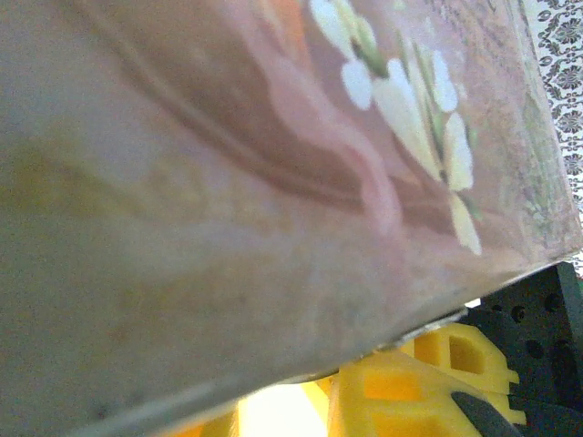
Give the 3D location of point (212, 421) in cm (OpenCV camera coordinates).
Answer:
(-1.1, 3.1, 5.5)

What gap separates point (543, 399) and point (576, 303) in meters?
0.036

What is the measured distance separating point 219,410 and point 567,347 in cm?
11.6

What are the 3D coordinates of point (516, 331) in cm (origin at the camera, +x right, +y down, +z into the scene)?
(7.7, 3.7, 11.8)

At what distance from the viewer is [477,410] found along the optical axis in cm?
5.8

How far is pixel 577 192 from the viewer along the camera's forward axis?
1.683 feet

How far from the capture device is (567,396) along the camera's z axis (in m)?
0.108

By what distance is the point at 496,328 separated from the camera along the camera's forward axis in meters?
0.117

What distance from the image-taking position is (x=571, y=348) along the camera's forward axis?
11.3cm

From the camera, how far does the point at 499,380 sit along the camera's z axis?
10.8cm

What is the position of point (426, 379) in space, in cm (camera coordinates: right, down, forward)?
(2.7, 3.0, 6.7)

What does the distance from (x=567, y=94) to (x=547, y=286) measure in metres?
0.515

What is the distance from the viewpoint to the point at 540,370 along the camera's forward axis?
0.112 metres

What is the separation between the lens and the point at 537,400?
0.351ft

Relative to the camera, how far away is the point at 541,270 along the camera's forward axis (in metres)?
0.130

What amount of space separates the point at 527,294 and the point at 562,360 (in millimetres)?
25

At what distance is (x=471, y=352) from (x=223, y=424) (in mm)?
92
